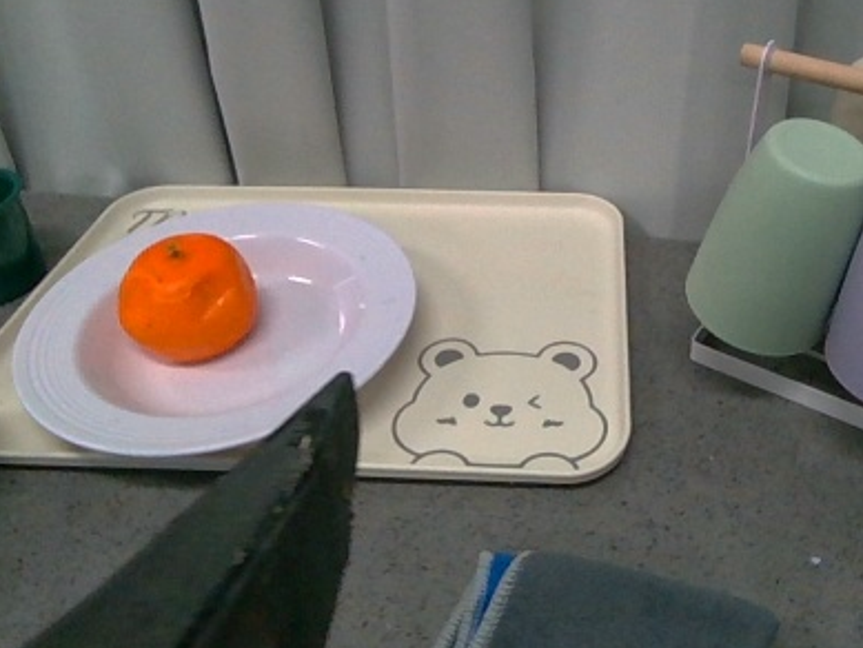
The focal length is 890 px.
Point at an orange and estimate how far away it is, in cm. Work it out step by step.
Pixel: (187, 296)
Endpoints: (124, 331), (249, 269)
Apparent size = √((249 - 124)² + (331 - 269)²) = 140 px
Actual size ≈ 7.6 cm
Depth = focal length · actual size / apparent size = 890 · 7.6 / 140 = 48.3 cm
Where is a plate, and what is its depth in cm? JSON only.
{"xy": [313, 320], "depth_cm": 55.2}
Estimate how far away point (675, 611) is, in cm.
35.9
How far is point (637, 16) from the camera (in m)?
0.57
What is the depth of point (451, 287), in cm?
58.6
